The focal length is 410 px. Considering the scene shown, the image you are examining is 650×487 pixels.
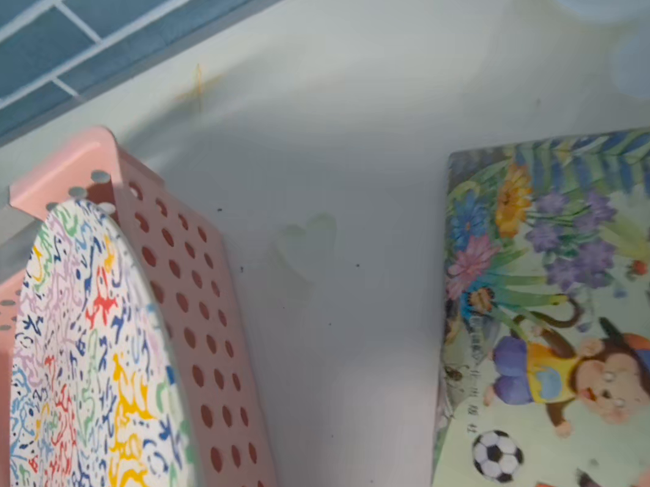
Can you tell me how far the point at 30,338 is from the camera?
20.4cm

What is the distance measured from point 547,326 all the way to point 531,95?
0.10 m

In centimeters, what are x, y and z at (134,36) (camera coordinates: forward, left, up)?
(32.6, 14.8, 14.7)

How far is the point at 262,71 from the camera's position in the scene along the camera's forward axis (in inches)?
10.64

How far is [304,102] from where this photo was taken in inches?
9.80

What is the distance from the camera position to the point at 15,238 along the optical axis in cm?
20.9

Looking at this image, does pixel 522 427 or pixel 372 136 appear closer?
pixel 522 427

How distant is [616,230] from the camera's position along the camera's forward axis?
167 mm

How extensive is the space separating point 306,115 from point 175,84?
121 millimetres

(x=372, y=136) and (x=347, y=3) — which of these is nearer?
(x=372, y=136)

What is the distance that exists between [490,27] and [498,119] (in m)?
0.05

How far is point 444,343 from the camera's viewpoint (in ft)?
0.57

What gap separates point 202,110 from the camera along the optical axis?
28.2 centimetres

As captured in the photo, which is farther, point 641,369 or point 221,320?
point 221,320

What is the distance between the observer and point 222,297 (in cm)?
20.5

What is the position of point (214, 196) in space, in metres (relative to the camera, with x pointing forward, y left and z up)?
(0.253, 0.069, 0.026)

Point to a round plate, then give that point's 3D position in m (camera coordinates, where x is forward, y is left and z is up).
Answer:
(86,391), at (0.158, 0.099, -0.058)

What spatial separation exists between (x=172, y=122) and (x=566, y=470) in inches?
11.26
